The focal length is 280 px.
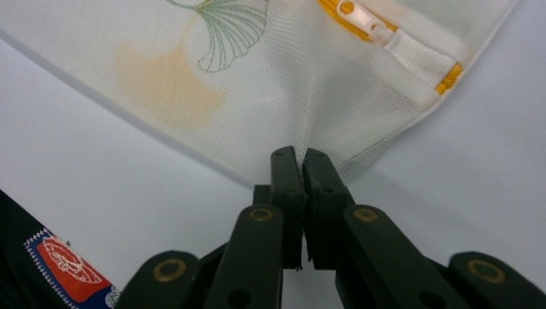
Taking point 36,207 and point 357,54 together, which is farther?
point 36,207

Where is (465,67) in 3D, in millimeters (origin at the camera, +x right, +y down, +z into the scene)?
(78, -35, 112)

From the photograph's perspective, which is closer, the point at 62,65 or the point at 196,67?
the point at 196,67

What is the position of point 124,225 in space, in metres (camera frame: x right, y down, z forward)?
(-0.067, 0.033, 0.126)

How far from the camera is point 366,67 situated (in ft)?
0.317

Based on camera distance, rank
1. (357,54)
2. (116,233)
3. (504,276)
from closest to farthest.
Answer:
(504,276) < (357,54) < (116,233)

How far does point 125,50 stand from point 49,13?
0.059 metres

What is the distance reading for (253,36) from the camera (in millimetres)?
100

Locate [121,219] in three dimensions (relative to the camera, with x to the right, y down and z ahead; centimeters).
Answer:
(-6.8, 3.0, 12.6)

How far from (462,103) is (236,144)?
0.092m

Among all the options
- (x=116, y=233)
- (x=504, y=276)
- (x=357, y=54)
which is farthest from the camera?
(x=116, y=233)

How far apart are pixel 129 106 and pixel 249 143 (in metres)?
0.056

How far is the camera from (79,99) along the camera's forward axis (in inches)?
5.10

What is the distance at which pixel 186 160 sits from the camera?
12.0 cm

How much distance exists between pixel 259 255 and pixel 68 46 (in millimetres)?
137

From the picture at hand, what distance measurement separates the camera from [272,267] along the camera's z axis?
0.055 m

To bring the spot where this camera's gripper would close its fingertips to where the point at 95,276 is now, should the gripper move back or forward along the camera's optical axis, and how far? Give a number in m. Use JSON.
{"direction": "forward", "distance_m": 0.081}

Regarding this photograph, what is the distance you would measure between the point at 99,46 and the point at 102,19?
0.043 ft

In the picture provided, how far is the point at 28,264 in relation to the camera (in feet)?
0.643

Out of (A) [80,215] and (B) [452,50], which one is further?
(A) [80,215]

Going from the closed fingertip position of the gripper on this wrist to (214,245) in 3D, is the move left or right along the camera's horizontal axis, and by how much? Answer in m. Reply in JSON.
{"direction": "left", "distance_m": 0.034}

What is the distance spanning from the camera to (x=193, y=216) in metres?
0.123

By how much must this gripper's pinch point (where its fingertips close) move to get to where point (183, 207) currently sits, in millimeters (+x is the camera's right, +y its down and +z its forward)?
(-48, 17, 11)

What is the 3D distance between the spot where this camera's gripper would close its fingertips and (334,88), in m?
0.035

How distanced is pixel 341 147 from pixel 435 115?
0.038 m

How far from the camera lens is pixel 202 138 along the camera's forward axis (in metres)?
0.103

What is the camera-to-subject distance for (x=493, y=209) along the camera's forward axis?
0.361 ft
